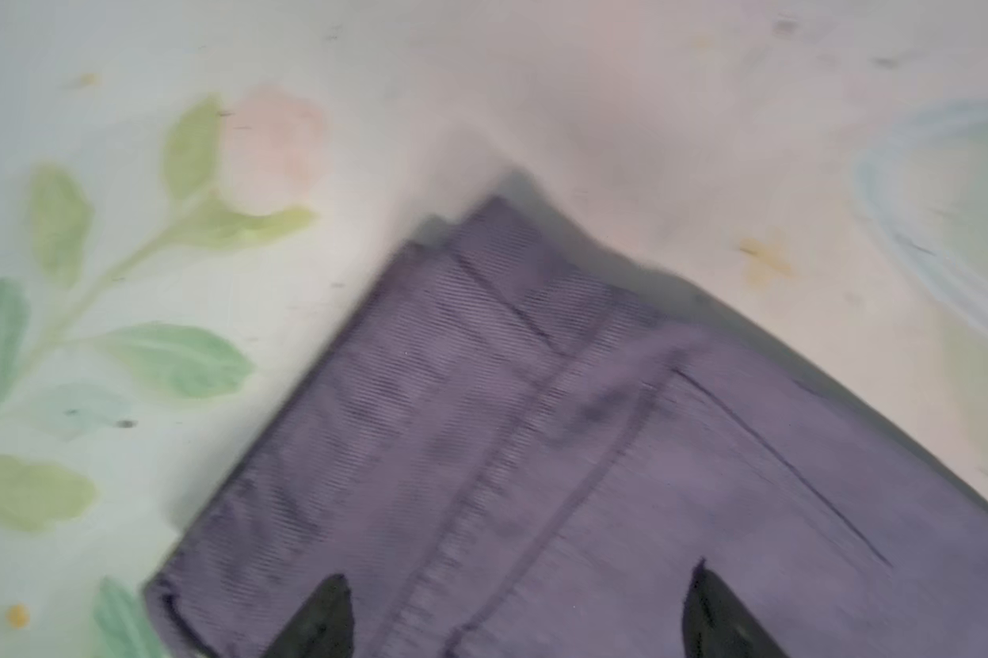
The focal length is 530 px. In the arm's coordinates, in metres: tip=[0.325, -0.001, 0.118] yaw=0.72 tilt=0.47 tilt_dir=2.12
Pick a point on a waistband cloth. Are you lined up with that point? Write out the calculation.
Waistband cloth: pixel (559, 427)
Going straight down, the gripper lands at: (492, 414)
Offset right in the image ≈ 0.026 m
Offset up in the image ≈ -0.005 m
Image right, in the arm's axes = (cos(yaw), sin(yaw)) = (cos(0.72), sin(0.72)) = (0.752, 0.659)
Image up, in the arm's axes = (-sin(yaw), cos(yaw)) = (-0.659, 0.752)
Move = offset right * image right + offset up * image up = 0.026 * (0.752, 0.659) + (-0.005) * (-0.659, 0.752) = (0.023, 0.013) m
Goal = tip + move = (0.325, -0.001) + (0.023, 0.013) = (0.348, 0.012) m
Length of the move = sqrt(0.023^2 + 0.013^2) = 0.026 m
Lined up (within 0.02 m)? 0.026 >= 0.02, so no
